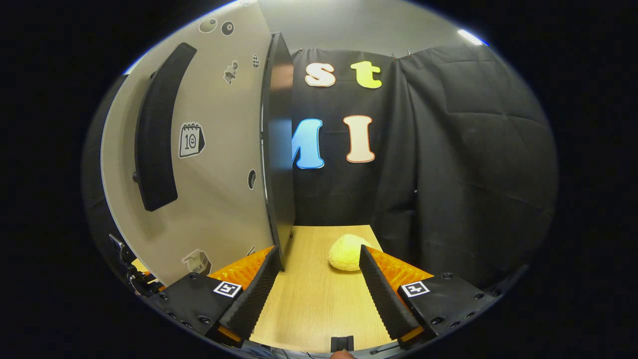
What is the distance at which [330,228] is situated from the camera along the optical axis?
0.831 metres

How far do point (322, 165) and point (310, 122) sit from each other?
0.262m

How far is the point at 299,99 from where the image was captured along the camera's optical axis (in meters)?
0.751

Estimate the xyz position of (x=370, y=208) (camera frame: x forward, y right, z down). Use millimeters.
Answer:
(856, 283, 161)

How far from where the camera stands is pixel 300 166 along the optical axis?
79.9 centimetres

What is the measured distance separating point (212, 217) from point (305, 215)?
0.704 m

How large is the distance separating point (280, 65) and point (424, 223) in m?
0.983

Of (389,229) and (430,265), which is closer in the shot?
(430,265)

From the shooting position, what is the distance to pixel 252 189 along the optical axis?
0.301 meters

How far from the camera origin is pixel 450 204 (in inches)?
21.96

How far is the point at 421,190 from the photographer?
0.699 meters

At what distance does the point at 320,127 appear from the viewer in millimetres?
778

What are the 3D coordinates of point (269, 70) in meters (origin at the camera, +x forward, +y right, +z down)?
(0.289, -0.125, -0.320)

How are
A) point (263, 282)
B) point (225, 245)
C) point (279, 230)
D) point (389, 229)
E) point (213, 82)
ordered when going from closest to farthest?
1. point (263, 282)
2. point (213, 82)
3. point (225, 245)
4. point (279, 230)
5. point (389, 229)

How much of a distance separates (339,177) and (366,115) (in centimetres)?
41.6

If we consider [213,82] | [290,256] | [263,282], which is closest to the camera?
[263,282]

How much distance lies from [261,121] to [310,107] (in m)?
0.536

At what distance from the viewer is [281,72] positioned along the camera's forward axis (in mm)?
378

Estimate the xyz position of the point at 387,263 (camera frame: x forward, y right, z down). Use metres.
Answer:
(0.101, 0.052, 0.070)

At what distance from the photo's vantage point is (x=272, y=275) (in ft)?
0.347

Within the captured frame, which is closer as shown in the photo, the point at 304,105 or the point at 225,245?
the point at 225,245

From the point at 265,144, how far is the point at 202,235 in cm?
25.8

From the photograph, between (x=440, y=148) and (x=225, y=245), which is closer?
(x=225, y=245)
